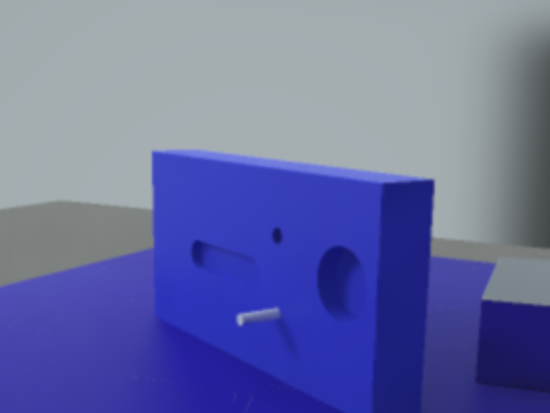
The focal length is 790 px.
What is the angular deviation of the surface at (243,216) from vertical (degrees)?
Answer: 0
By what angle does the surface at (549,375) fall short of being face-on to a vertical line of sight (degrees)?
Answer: 90
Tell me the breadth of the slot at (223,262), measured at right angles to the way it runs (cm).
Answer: 1.4
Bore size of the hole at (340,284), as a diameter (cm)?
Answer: 3.0
